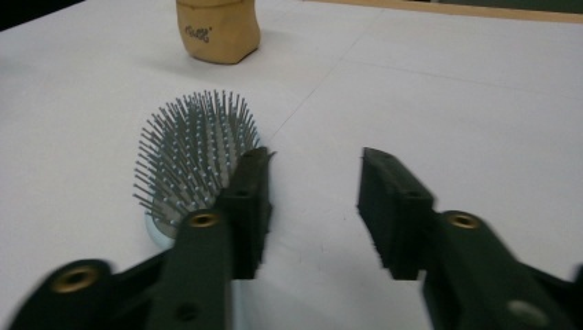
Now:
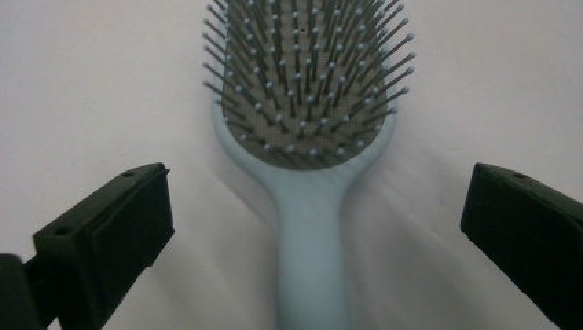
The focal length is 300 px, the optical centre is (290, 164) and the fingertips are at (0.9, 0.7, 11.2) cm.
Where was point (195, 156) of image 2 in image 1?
[136, 257]
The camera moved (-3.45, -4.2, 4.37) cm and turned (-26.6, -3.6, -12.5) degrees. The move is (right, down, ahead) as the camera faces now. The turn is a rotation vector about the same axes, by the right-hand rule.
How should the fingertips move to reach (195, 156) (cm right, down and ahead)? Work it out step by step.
Match in image 1: (136, 257)
Lens distortion: small
With the camera's turn undone = (136, 257) rotated by (26.6, 3.6, 12.5) degrees = (160, 83)
Disparity in y = 83 − 156 = -73 px
Pixels from centre = 83 − 164 = -81 px
Depth = (focal length × move down − pixels from centre × move ahead) ÷ disparity = (300 × (-4.2) − (-81) × 4.37) ÷ (-73) = (-1260 − (-353.97)) ÷ (-73) = -906.03 ÷ (-73) = 12.4 cm
Right of the camera = (x − centre x) × depth ÷ focal length = (195 − 290) × 12.4 ÷ 300 = -3.9 cm
Down from the camera = (y − centre y) × depth ÷ focal length = (156 − 164) × 12.4 ÷ 300 = -0.3 cm
From the fingertips = (right, down, depth) − fingertips = (-3.9, -0.3, 12.4) − (0.9, 0.7, 11.2) = (-4.8, -1.0, 1.2) cm
Between the fingers? maybe
